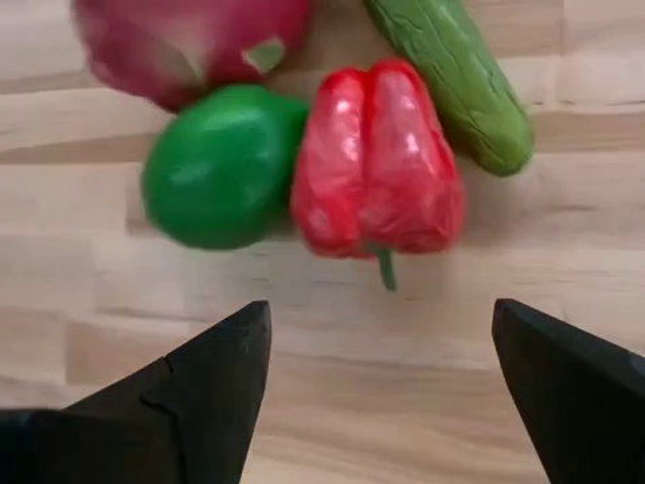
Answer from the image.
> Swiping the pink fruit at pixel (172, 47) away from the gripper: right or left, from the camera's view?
Left
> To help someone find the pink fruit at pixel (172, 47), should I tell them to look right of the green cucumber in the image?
No
